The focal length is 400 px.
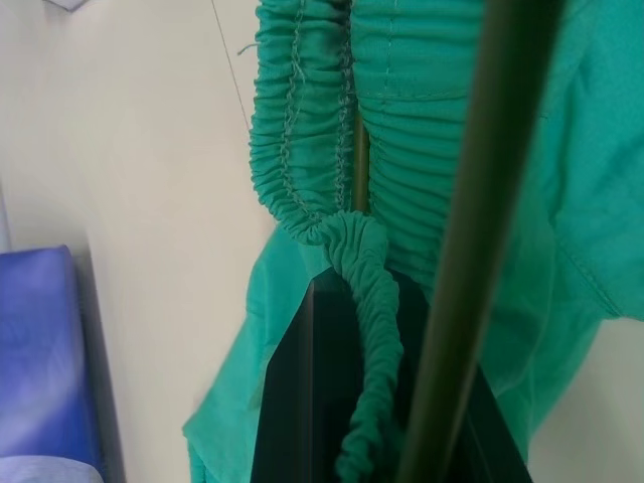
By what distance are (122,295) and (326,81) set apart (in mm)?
280

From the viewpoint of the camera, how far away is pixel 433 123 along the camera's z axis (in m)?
0.087

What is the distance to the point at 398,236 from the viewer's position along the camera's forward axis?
94 mm

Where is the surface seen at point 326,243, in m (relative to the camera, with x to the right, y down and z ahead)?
(0.002, 0.000, 0.088)

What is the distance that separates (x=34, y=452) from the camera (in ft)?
0.928

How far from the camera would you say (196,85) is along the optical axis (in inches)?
10.02

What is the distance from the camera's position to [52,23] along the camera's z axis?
0.382m

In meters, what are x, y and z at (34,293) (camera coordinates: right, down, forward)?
(-0.218, 0.037, 0.304)

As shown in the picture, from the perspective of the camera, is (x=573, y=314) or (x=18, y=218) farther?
(x=18, y=218)

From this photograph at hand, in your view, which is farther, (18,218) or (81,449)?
(18,218)

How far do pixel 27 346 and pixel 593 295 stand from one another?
0.353 m

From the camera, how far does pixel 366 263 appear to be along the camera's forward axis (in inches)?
3.04

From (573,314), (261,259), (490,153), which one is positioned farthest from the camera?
(261,259)

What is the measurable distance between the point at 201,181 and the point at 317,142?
0.164m

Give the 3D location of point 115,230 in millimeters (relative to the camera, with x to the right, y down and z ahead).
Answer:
(-163, -11, 320)

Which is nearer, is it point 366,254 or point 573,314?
point 366,254

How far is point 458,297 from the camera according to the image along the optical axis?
6.5 cm

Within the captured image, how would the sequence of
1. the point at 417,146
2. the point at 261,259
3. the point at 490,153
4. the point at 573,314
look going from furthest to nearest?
the point at 261,259 → the point at 573,314 → the point at 417,146 → the point at 490,153

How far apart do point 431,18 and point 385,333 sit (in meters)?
0.064

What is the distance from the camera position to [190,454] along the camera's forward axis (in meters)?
0.260

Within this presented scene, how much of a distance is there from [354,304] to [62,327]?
0.317 meters

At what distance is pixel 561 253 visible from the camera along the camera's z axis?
0.123 metres

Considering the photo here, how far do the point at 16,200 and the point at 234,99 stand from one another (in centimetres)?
35.8
